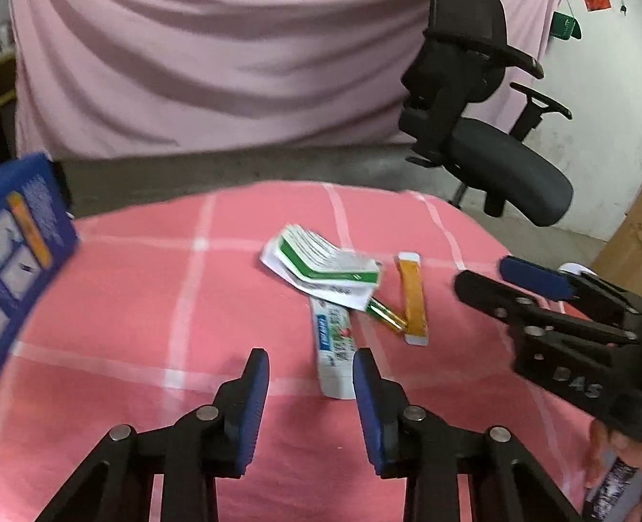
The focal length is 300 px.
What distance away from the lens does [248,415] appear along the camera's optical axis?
0.250 ft

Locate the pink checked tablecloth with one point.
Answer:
[258, 247]

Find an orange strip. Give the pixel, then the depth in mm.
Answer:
(413,298), 190 mm

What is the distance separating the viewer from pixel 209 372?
0.12 m

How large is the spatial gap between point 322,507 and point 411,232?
0.21 m

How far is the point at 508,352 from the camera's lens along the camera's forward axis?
0.544 feet

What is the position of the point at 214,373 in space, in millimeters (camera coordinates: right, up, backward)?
(-50, -52, -125)

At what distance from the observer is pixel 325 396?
5.03 inches

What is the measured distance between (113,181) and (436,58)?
3.636 ft

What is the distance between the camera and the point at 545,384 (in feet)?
0.27

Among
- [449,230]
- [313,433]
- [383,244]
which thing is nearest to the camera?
[313,433]

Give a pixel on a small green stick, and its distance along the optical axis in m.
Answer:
[383,315], 0.175 m

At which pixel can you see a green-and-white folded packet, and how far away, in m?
(323,264), 0.191 m

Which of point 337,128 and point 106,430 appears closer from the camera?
point 106,430

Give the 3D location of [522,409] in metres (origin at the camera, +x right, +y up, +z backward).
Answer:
(0.125, -0.087, -0.132)

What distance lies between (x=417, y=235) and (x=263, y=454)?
206 mm

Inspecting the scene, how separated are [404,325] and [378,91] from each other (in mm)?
886

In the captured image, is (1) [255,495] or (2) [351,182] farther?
(2) [351,182]

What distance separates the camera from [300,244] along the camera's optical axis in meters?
0.19

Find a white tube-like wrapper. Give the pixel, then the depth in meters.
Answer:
(333,350), 0.147 meters

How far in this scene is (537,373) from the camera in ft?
0.28

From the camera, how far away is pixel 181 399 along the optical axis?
11.1 centimetres
